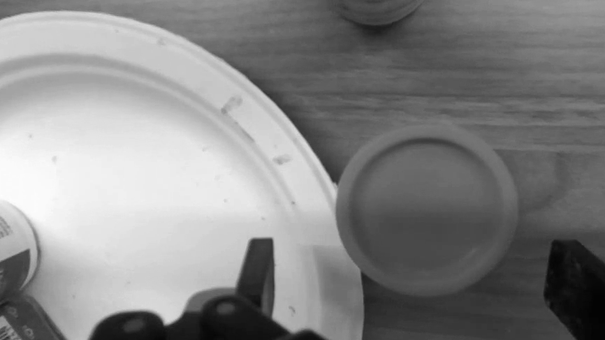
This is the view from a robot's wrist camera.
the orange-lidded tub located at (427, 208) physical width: 0.051 m
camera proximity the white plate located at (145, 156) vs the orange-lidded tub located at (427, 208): The orange-lidded tub
